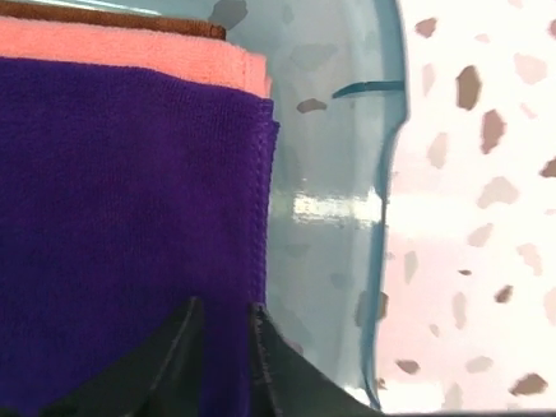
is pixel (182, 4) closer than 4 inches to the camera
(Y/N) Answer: N.
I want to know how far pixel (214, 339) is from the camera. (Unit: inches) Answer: Approx. 6.3 inches.
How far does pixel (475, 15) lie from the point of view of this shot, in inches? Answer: Approx. 9.4 inches.
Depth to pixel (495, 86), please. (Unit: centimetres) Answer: Approx. 24.1 centimetres.
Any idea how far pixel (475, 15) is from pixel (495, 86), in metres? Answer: Approx. 0.034 metres.
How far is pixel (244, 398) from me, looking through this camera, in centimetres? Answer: Approx. 15.8 centimetres.
